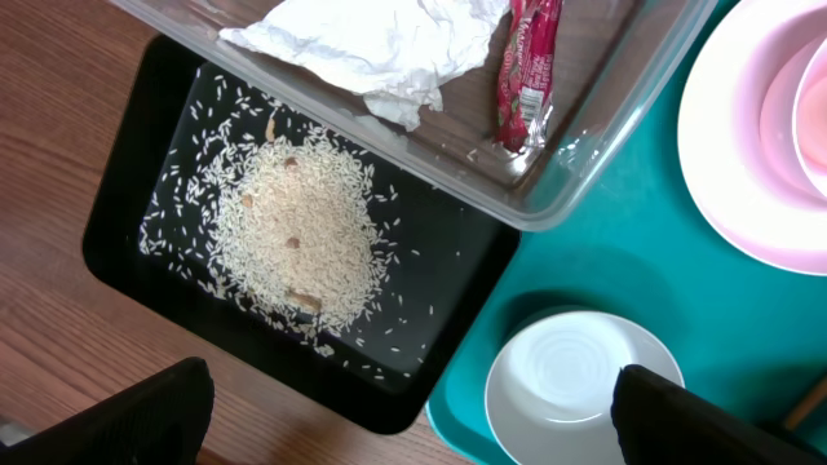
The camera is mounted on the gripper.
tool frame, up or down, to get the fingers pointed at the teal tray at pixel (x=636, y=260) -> down
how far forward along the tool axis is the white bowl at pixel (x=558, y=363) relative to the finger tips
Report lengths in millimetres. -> 160
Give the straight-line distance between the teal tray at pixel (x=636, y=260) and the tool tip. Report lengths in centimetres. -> 24.7
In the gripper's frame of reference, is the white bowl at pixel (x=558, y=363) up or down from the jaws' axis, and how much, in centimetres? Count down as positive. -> +14.9
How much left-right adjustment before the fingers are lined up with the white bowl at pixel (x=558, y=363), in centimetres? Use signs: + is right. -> +10.3
